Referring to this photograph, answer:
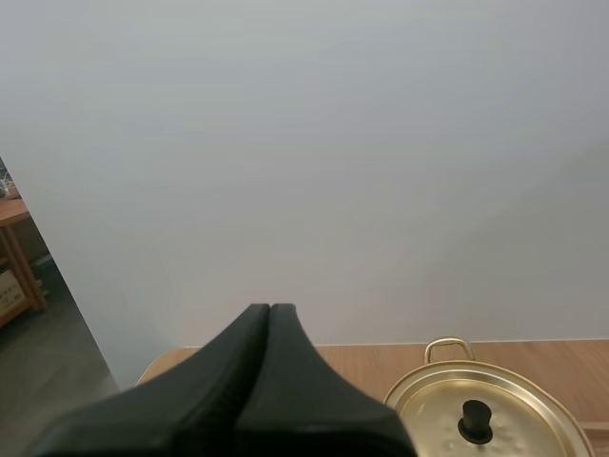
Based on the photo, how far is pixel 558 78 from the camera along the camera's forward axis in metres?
0.378

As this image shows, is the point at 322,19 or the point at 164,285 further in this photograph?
the point at 164,285

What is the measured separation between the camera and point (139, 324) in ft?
1.941

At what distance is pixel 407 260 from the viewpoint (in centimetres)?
48.7

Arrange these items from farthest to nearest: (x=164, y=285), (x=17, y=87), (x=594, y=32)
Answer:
1. (x=164, y=285)
2. (x=17, y=87)
3. (x=594, y=32)

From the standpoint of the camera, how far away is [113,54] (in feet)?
1.357

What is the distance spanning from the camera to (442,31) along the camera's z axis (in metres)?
0.371

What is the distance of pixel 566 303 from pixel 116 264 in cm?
63.0

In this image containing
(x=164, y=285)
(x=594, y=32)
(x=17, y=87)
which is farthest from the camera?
(x=164, y=285)

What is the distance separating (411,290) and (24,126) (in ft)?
1.790

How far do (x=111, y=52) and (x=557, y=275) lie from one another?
1.973 ft

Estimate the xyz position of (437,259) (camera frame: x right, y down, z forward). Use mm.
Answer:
(164, 41, 481)

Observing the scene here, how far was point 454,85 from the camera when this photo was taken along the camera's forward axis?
0.391 meters

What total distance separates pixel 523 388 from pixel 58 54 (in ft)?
2.014

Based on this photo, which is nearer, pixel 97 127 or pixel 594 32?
pixel 594 32

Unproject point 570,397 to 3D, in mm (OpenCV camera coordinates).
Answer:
(299, 196, 423)

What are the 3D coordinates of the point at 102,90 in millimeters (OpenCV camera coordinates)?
(-247, -161, 433)

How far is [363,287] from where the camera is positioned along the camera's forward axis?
51.2cm

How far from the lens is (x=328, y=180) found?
45.2cm

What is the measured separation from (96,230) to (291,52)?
0.365 metres

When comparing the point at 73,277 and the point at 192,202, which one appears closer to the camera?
the point at 192,202

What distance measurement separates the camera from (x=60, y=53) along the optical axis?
1.378 ft

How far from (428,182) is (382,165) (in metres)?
0.059
